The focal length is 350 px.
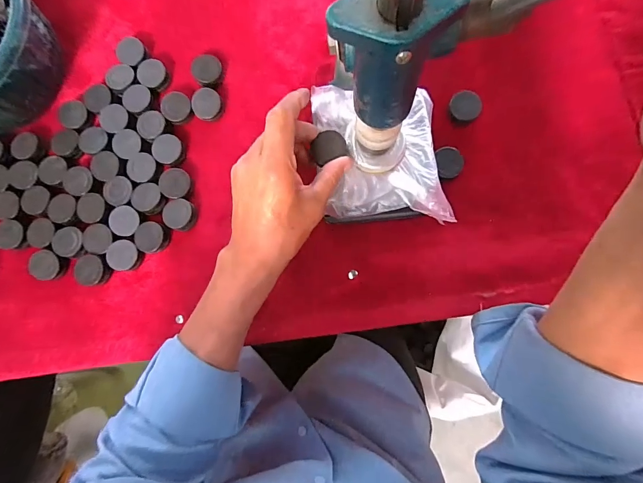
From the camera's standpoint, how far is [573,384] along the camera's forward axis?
0.20 meters

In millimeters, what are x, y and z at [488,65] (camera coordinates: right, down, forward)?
(181, -191, 379)

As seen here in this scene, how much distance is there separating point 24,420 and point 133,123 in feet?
1.61

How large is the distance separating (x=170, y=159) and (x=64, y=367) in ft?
0.81

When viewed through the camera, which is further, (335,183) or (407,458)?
(407,458)

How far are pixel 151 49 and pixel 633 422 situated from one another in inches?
20.72

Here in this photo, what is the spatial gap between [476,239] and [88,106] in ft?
1.46

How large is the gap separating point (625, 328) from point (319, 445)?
33.4cm

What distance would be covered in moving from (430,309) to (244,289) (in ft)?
0.62

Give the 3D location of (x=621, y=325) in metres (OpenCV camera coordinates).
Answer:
(0.140, 0.039, 0.163)

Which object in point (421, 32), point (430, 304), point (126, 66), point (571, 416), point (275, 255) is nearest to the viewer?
point (421, 32)

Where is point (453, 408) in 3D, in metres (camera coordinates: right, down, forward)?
(0.238, 0.301, 0.629)

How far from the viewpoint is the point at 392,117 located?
0.24 m

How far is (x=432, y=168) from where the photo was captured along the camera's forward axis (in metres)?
0.34

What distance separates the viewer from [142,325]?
14.48 inches

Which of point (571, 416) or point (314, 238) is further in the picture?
point (314, 238)

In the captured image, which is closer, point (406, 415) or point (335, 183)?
point (335, 183)

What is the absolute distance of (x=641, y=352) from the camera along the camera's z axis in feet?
0.53

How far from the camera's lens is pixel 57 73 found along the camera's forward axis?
398 millimetres

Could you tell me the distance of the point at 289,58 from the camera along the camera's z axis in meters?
0.40

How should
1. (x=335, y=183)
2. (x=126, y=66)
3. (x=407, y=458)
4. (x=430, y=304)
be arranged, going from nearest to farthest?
(x=335, y=183) → (x=430, y=304) → (x=126, y=66) → (x=407, y=458)

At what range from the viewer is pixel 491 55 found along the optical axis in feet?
1.25

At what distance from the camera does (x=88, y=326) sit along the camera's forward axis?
375 mm
